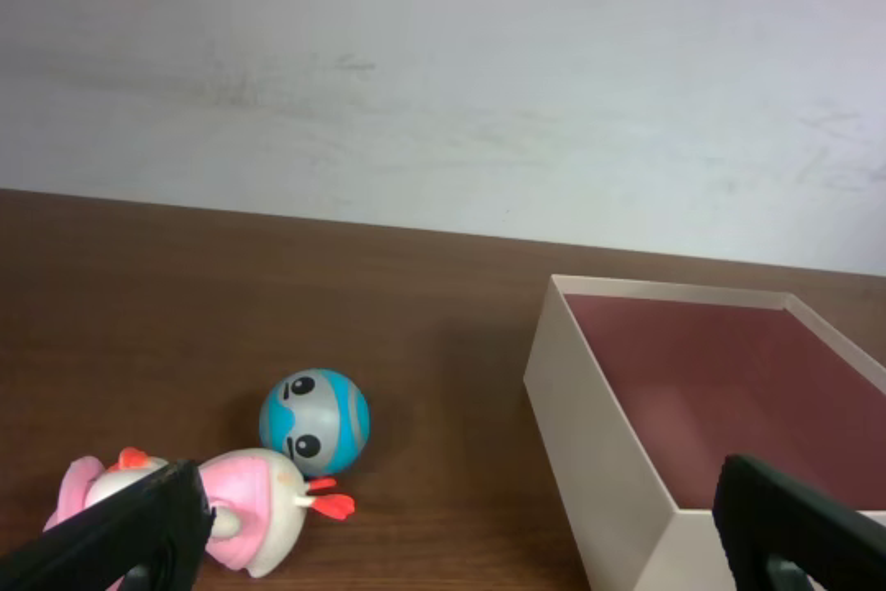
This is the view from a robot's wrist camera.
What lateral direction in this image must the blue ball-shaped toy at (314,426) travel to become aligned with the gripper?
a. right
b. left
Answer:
a. right
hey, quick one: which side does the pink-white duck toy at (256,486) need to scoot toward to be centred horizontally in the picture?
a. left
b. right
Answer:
b. right
